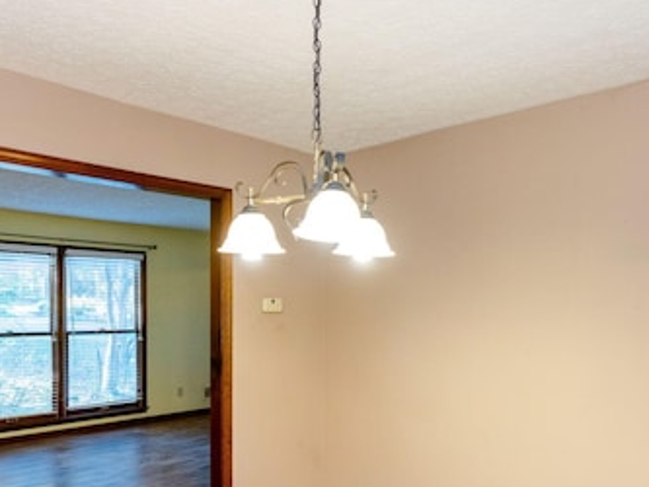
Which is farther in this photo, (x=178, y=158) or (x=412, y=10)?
(x=178, y=158)

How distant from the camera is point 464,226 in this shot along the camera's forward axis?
3.40m

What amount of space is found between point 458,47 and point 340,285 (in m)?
1.96

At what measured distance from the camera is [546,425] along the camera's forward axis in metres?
2.92

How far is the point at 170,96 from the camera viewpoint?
3158 mm

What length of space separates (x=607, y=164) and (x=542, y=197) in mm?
353

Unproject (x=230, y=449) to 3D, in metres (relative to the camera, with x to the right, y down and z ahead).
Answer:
(-0.55, 1.24, 3.54)

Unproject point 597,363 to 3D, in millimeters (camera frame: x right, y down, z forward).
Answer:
(1330, 583, 2771)

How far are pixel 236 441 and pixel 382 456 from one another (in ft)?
3.04

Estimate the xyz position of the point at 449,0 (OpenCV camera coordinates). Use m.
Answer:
(0.44, -0.83, 2.15)

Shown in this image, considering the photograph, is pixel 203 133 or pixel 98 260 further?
pixel 98 260

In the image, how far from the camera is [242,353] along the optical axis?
3650 mm

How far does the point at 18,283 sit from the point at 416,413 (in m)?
4.99

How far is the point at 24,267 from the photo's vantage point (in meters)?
6.76

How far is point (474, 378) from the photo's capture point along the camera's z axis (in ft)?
10.7

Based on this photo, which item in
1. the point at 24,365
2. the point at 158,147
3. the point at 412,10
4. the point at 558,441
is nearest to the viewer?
the point at 412,10

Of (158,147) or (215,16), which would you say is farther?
(158,147)

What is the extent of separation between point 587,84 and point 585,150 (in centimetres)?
31

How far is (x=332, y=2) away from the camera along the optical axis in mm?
2192

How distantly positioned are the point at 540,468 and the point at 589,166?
155cm

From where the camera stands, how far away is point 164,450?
19.8ft

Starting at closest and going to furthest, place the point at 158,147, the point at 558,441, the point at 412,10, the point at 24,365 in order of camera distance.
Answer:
the point at 412,10 → the point at 558,441 → the point at 158,147 → the point at 24,365

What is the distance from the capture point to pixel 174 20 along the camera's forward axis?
2366mm
